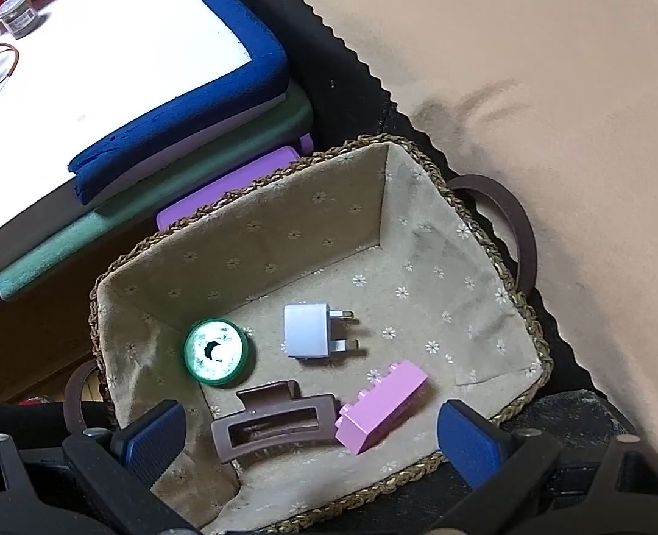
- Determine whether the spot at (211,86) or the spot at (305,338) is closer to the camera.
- The spot at (305,338).
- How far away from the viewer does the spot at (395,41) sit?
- 0.278 m.
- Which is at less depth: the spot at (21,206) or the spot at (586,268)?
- The spot at (586,268).
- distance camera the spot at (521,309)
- 0.231 m.
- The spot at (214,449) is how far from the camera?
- 0.282 m.
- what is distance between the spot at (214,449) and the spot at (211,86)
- 0.291 m.
